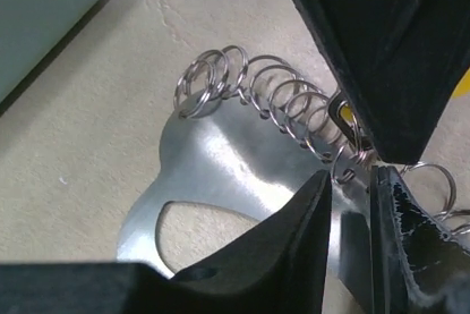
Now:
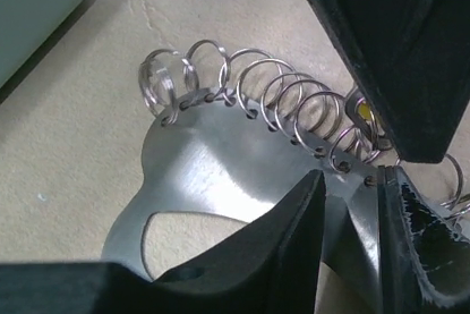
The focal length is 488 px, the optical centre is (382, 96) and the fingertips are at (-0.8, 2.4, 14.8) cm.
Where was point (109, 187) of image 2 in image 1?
[126, 173]
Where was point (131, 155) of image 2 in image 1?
[147, 144]
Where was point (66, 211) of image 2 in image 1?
[86, 194]
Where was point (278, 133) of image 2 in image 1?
[288, 135]
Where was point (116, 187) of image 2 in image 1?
[132, 173]
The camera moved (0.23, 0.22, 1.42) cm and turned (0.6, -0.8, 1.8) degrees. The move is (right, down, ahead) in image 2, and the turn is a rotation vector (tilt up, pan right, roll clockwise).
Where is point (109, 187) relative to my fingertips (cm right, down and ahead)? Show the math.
Same point in image 1: (126, 173)
Lens distortion: small
With the camera's turn undone = (126, 173) rotated by (-0.6, 0.8, -1.8) degrees = (137, 186)
Parallax in x = 137 - 109 = 28 px
Pixels from centre = 137 - 382 = -245 px
Depth = (focal length * move right - pixels from centre * move ahead) / parallax = (488 * 0.23 - (-245) * 1.42) / 28 = (112.24 - (-347.9)) / 28 = 460.14 / 28 = 16.4 cm
Right of the camera = (x - centre x) * depth / focal length = (109 - 382) * 16.4 / 488 = -9.2 cm
Down from the camera = (y - centre y) * depth / focal length = (187 - 96) * 16.4 / 488 = 3.1 cm
From the fingertips = (right, down, depth) - fingertips = (-9.2, 3.1, 16.4) - (-0.8, 2.4, 14.8) = (-8.4, 0.7, 1.6) cm
Between the fingers? no
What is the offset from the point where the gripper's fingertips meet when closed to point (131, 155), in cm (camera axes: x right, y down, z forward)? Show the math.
Same point in image 1: (147, 144)
Lens distortion: small
With the camera's turn undone = (147, 144) rotated by (-0.6, 0.8, -1.8) degrees = (157, 156)
Parallax in x = 157 - 131 = 26 px
Pixels from centre = 157 - 382 = -225 px
Depth = (focal length * move right - pixels from centre * move ahead) / parallax = (488 * 0.23 - (-225) * 1.42) / 26 = (112.24 - (-319.5)) / 26 = 431.74 / 26 = 16.6 cm
Right of the camera = (x - centre x) * depth / focal length = (131 - 382) * 16.6 / 488 = -8.5 cm
Down from the camera = (y - centre y) * depth / focal length = (155 - 96) * 16.6 / 488 = 2.0 cm
From the fingertips = (right, down, depth) - fingertips = (-8.5, 2.0, 16.6) - (-0.8, 2.4, 14.8) = (-7.7, -0.4, 1.8) cm
Between the fingers? no
